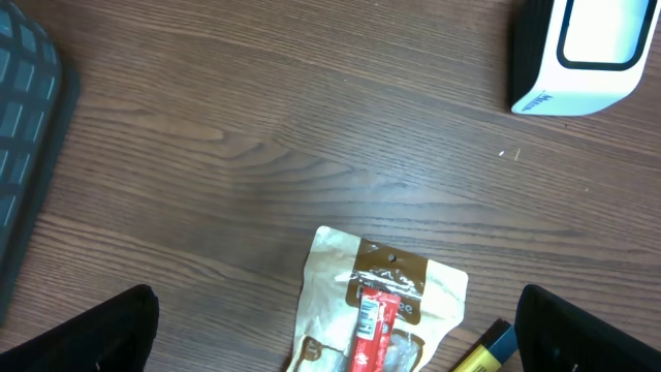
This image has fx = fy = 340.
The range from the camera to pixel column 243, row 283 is 32.3 centimetres.
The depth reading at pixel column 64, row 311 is 31.8 centimetres.
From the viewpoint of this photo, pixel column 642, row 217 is 33.7 centimetres away.
